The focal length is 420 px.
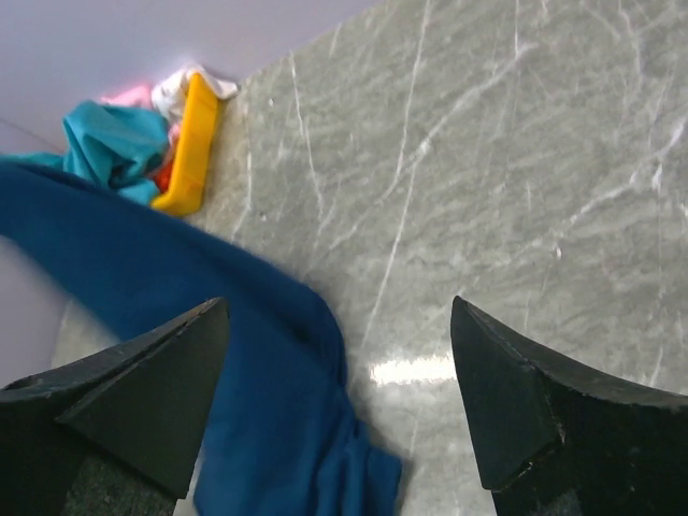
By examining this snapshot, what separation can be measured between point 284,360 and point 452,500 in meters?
0.177

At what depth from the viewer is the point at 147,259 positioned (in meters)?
0.350

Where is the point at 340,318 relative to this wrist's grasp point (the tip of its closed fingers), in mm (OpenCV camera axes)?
(-8, 48, 298)

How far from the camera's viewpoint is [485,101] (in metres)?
0.439

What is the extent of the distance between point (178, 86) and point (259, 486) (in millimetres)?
617

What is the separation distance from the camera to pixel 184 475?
0.110 metres

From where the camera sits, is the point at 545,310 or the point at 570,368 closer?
the point at 570,368

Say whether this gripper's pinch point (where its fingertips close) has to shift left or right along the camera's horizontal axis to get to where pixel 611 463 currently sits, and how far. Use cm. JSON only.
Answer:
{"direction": "right", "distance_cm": 4.1}

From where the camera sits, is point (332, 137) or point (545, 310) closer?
point (545, 310)

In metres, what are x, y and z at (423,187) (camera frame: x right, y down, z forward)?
(0.074, -0.072, 0.446)

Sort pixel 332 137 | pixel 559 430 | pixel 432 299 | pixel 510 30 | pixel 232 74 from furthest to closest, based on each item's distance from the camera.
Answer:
pixel 232 74
pixel 332 137
pixel 510 30
pixel 432 299
pixel 559 430

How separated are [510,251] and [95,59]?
72.5cm

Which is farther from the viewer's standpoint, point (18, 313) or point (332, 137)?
point (18, 313)

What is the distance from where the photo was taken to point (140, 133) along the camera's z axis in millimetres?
639

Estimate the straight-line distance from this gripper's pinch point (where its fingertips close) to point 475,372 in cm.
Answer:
5.3

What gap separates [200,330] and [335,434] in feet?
0.912

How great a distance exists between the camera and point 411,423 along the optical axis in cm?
37.1

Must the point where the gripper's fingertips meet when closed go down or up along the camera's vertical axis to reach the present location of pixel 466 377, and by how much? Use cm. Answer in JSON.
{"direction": "down", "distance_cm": 1.8}

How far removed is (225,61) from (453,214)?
0.500 m

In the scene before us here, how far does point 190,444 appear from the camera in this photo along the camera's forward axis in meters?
0.115

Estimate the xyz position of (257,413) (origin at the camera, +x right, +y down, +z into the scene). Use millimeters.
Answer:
(-79, 130, 347)

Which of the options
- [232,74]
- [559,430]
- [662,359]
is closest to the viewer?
[559,430]

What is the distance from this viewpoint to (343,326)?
44.1 cm

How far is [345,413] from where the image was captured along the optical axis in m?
0.377

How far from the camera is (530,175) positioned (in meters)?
0.386

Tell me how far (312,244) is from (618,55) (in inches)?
14.09

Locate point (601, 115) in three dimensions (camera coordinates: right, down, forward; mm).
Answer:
(219, -124, 369)
